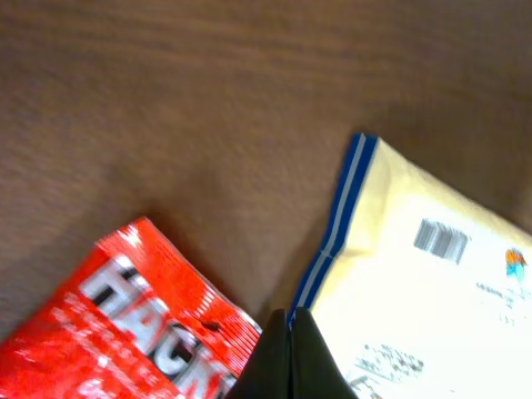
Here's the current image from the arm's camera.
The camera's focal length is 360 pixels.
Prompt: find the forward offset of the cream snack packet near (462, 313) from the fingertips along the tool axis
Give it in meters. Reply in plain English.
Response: Along the gripper's pointing direction, the cream snack packet near (462, 313) lies ahead of the fingertips by 0.076m.

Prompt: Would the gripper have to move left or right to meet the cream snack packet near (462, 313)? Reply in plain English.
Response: Horizontally, the cream snack packet near (462, 313) is offset from the gripper to the right.

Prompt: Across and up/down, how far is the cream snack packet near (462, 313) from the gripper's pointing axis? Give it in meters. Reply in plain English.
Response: The in-plane displacement from the gripper axis to the cream snack packet near (462, 313) amounts to 0.091m right and 0.068m down.

